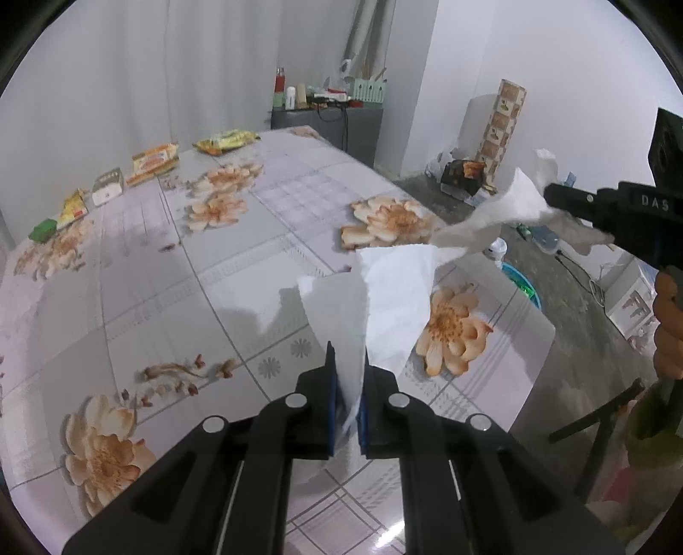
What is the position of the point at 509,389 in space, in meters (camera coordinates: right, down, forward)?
(0.137, 0.084, 0.171)

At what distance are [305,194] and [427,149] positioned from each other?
147.0 centimetres

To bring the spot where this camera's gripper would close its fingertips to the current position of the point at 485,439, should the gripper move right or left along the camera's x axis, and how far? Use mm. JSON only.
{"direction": "right", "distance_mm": 37}

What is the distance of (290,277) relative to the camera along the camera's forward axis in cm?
22.4

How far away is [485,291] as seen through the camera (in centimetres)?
23.5

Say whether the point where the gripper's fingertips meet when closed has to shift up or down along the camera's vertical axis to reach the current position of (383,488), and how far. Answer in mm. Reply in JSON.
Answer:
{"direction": "down", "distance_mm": 88}

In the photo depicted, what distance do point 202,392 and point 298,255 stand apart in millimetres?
148

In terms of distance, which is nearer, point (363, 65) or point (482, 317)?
point (482, 317)

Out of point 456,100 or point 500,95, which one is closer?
point 500,95

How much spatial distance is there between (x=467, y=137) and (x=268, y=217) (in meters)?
1.854

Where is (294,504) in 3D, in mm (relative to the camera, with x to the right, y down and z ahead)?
(-28, 127, 111)

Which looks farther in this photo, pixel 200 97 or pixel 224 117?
pixel 224 117

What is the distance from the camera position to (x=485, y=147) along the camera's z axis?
127.5 centimetres

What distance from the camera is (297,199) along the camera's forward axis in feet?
1.008

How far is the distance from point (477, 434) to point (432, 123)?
1.687m

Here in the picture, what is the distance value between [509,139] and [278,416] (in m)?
1.838

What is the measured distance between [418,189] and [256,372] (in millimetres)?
1456

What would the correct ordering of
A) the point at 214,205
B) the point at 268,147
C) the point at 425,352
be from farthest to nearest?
1. the point at 268,147
2. the point at 214,205
3. the point at 425,352

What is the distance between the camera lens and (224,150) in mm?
393

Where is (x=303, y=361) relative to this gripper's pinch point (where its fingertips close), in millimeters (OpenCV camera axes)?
(-27, 17, 45)

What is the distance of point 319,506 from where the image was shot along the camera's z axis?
0.113 metres

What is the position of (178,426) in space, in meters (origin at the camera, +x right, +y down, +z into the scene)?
(-0.108, 0.092, 0.130)

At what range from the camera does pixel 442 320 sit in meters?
0.209

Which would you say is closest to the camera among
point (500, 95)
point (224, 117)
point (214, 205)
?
point (214, 205)

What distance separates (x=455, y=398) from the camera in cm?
16.6

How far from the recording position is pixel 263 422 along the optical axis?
0.205 ft

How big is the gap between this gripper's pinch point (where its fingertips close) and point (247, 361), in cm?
7.9
